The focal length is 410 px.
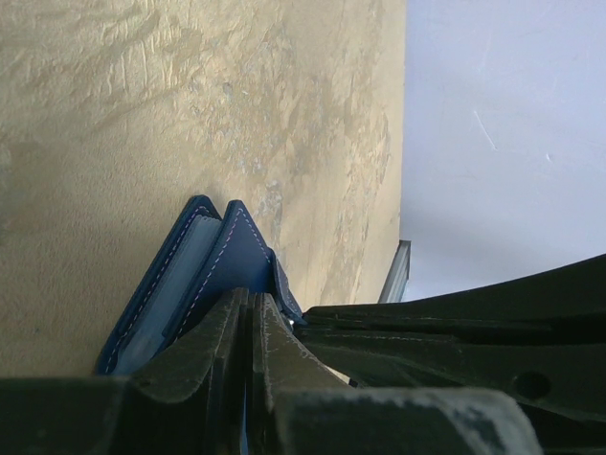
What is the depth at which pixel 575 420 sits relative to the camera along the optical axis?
4.94 inches

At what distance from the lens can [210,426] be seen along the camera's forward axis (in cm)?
6.3

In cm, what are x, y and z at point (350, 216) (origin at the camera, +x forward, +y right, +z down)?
(35.9, 4.0, -1.0)

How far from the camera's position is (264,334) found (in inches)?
3.82

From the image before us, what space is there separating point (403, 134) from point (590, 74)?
0.681 feet

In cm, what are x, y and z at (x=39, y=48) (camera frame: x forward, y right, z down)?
(9.0, -6.1, -4.1)

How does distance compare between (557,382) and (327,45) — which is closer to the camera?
(557,382)

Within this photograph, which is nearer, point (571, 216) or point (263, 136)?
point (263, 136)

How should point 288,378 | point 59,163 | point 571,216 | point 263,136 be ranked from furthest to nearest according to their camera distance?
1. point 571,216
2. point 263,136
3. point 59,163
4. point 288,378

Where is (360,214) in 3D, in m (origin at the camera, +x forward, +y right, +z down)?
(0.387, 0.052, -0.012)

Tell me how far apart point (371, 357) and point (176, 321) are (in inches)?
2.76

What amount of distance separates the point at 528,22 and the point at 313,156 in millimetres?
353

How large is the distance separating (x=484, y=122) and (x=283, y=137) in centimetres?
40.2

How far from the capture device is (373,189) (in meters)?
0.422

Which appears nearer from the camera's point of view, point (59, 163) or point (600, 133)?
point (59, 163)

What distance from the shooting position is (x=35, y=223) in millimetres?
94

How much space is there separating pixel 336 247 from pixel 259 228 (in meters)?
0.136

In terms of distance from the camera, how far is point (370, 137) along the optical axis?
0.387 m

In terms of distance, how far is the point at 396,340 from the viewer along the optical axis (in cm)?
14.1

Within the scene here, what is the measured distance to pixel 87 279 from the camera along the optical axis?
11.0cm

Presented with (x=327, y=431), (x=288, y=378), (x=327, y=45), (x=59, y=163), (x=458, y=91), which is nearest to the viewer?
(x=327, y=431)

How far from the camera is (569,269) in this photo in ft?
0.434

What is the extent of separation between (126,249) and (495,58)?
0.497m
